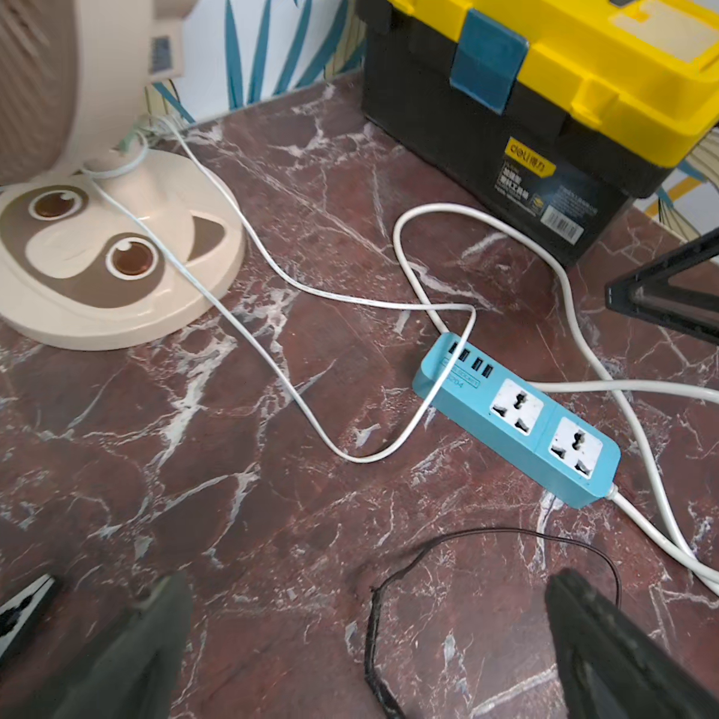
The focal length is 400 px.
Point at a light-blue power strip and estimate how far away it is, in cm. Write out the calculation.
Pixel: (505, 413)
Edges: (507, 460), (551, 399)
Span in the image = sqrt((551 - 507)**2 + (460 - 399)**2) = 75 px
True span ~ 5.7 cm
Depth = focal length * true span / span in the image = 400 * 5.7 / 75 = 30.4 cm
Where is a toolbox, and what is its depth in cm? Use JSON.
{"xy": [557, 100], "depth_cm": 33.8}
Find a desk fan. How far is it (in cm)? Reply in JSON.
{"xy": [6, 83], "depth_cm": 18.0}
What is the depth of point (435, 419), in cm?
33.1
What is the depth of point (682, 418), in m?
0.363
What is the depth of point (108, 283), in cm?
32.2
